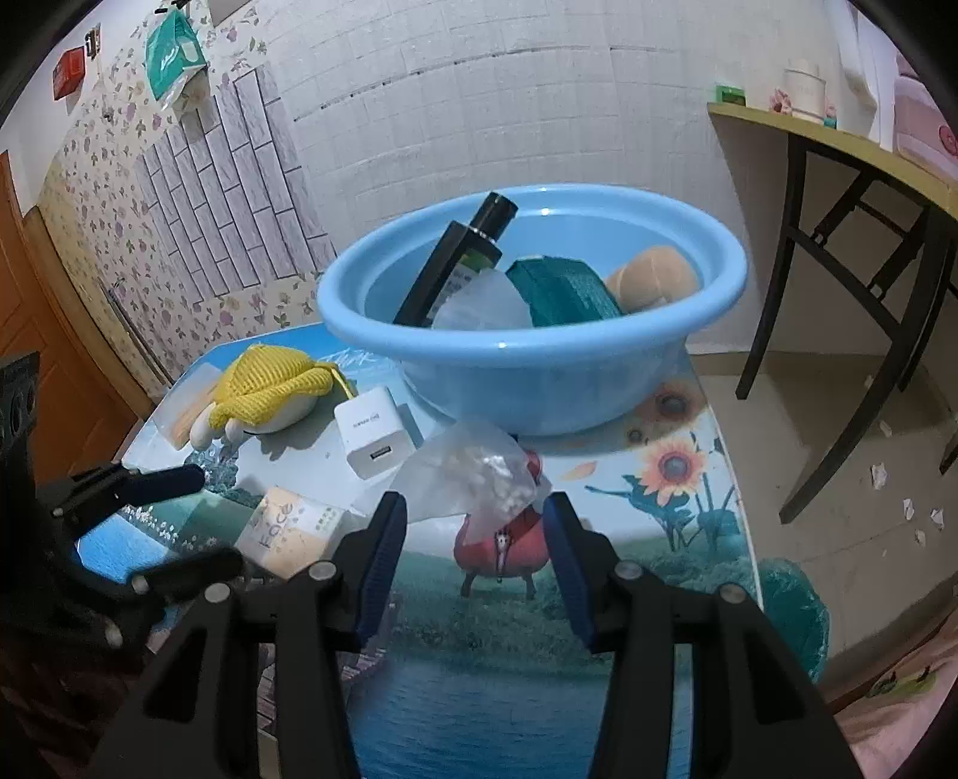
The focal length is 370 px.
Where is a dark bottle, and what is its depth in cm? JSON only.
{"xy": [467, 250], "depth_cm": 22.0}
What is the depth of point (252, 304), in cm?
96.4
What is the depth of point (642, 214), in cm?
23.5
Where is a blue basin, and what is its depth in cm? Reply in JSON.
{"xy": [573, 377], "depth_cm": 14.7}
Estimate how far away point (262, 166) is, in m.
0.644
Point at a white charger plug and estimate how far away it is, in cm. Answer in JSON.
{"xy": [377, 442], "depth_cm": 19.6}
